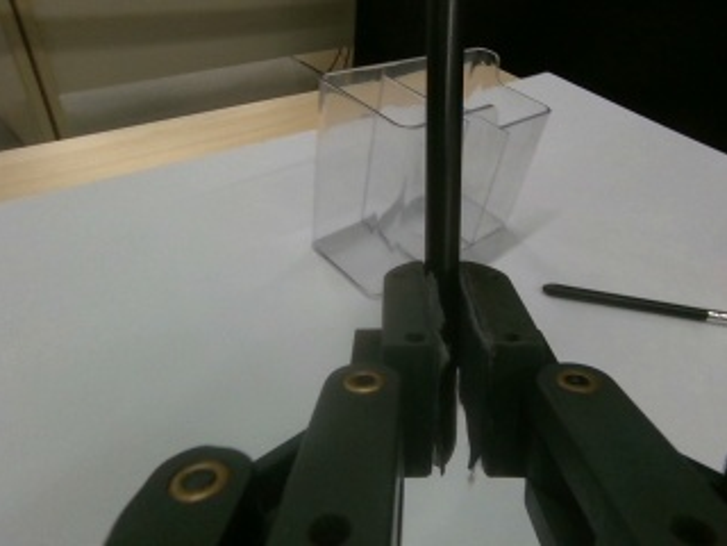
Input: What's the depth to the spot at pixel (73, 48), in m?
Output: ~1.226 m
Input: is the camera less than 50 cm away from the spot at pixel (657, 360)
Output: yes
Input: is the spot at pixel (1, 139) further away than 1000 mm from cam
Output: yes
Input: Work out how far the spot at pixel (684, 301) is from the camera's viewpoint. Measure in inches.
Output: ~11.6 in
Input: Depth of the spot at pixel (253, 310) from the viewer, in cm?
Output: ~25.1 cm
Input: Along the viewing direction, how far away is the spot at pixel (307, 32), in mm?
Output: ~1627 mm
